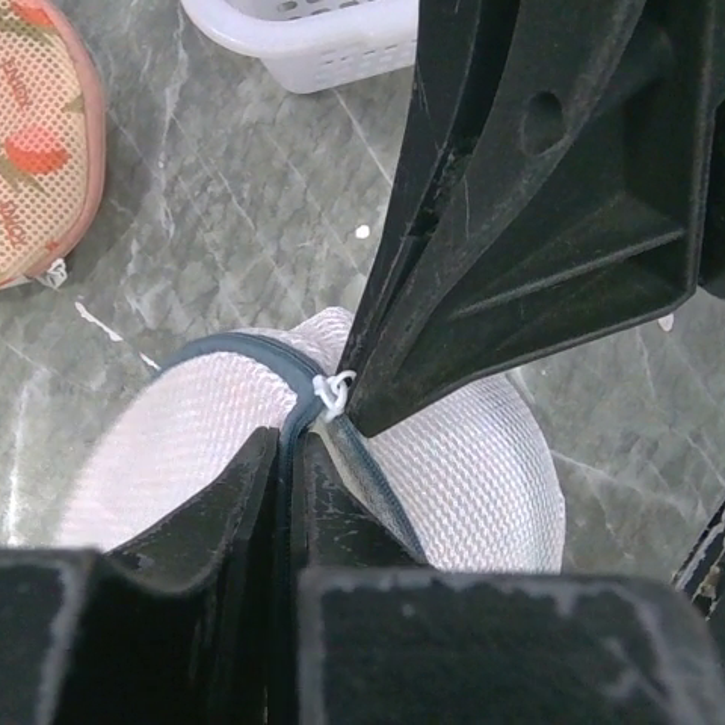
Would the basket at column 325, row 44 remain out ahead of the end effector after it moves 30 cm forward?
No.
